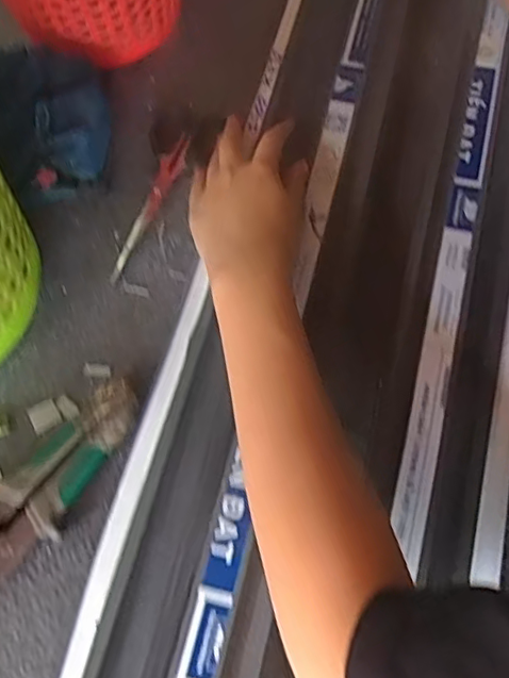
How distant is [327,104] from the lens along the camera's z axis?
52.5 centimetres

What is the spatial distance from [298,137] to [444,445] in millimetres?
266

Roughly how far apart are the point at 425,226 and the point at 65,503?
12.53 inches

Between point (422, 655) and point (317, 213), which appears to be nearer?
point (422, 655)

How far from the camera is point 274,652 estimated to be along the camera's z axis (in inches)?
14.08

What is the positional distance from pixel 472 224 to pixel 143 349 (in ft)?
0.845

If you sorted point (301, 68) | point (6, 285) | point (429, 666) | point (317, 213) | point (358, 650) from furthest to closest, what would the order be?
point (301, 68), point (317, 213), point (6, 285), point (358, 650), point (429, 666)

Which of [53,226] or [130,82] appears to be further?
[130,82]

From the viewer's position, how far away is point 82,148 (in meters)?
0.498

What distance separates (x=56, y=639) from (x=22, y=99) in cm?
39.9

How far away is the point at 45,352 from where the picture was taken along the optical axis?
0.452 metres

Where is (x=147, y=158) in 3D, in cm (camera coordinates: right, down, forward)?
(-9.0, -15.2, 52.0)

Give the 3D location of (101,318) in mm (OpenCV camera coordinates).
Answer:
(-114, -15, 462)

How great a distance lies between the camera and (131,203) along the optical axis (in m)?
0.505

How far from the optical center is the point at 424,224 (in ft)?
1.492

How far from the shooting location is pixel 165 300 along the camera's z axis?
1.520 feet

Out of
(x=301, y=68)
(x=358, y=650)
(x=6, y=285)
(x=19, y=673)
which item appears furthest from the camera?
(x=301, y=68)

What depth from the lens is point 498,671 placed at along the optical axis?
0.620 feet

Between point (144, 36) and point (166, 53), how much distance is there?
3.0cm

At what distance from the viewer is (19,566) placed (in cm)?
38.3

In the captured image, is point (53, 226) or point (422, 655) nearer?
point (422, 655)

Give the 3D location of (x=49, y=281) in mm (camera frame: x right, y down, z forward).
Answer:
(-157, -44, 474)

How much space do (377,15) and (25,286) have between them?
1.276 feet
